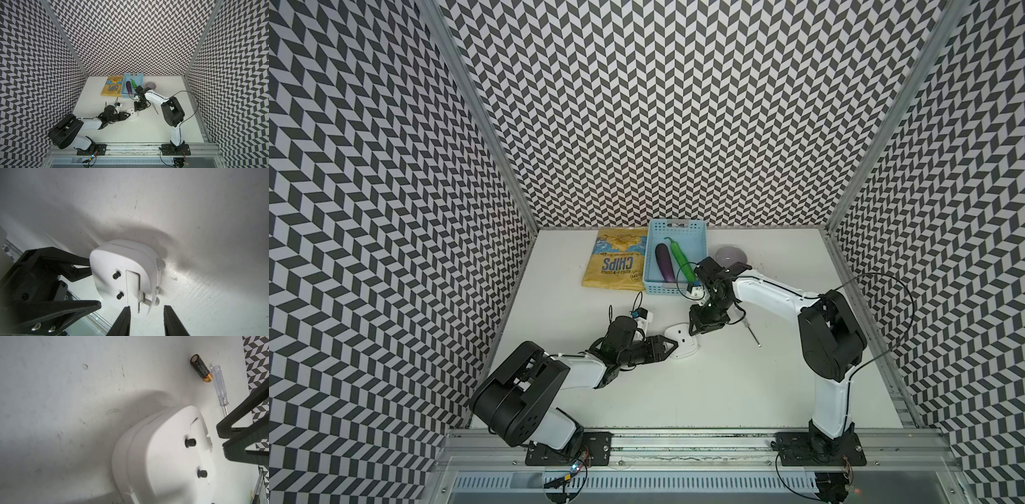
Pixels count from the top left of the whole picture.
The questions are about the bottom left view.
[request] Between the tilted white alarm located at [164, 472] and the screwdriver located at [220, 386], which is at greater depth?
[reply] screwdriver
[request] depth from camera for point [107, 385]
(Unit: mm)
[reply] 112
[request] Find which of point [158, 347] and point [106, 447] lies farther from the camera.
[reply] point [158, 347]
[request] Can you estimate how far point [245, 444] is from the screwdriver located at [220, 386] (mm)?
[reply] 197
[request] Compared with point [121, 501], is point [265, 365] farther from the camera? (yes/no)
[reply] yes
